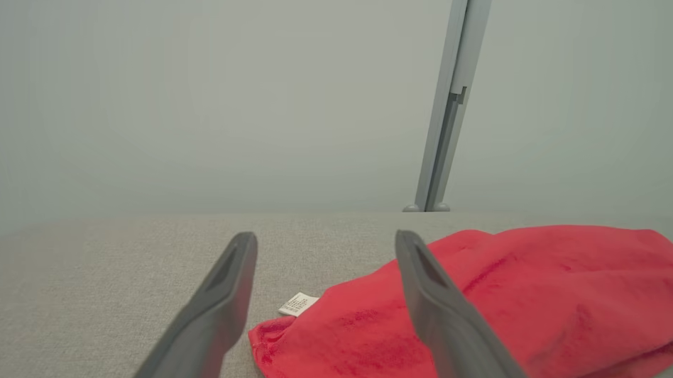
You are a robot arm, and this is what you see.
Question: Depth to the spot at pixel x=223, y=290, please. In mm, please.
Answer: 78 millimeters

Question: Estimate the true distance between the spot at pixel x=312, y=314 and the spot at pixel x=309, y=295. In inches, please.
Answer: 2.0 inches

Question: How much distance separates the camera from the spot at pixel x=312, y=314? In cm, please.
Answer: 25.6 centimeters

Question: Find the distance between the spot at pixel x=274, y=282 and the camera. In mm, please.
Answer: 323 millimeters

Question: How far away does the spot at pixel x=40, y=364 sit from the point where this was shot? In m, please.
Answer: 0.228 meters

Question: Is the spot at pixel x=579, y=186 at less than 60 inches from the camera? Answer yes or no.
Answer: yes

